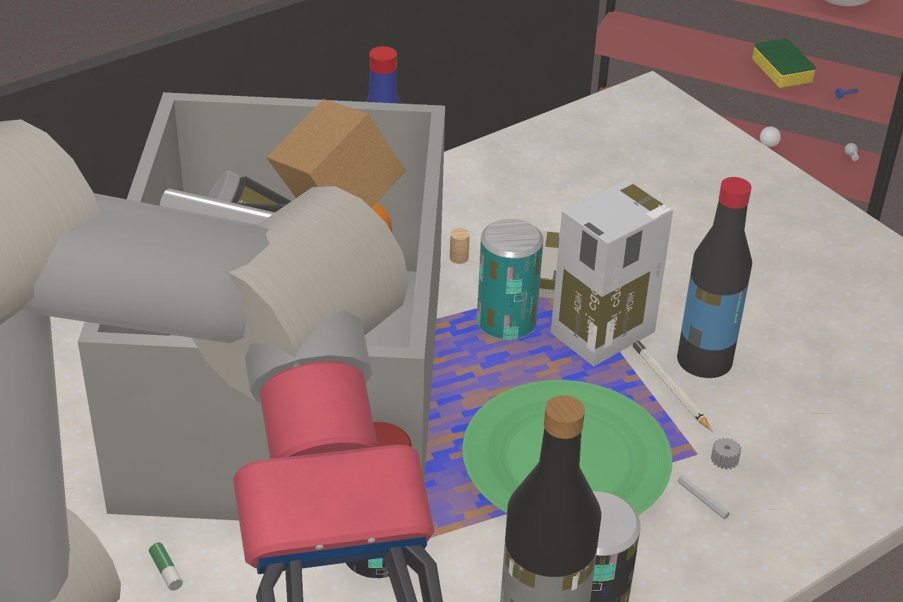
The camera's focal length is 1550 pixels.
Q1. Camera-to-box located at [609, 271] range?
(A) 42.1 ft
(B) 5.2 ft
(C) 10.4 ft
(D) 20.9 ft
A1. (B) 5.2 ft

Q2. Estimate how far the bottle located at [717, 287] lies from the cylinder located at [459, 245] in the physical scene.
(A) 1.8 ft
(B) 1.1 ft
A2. (B) 1.1 ft

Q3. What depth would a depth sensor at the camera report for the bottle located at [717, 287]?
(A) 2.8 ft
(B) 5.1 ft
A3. (B) 5.1 ft

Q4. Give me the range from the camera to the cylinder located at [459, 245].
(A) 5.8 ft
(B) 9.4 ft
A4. (A) 5.8 ft

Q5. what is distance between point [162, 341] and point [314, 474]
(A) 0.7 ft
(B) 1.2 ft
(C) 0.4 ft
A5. (B) 1.2 ft

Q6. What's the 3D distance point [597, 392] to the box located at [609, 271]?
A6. 0.4 ft

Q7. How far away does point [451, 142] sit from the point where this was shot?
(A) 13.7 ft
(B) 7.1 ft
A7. (B) 7.1 ft

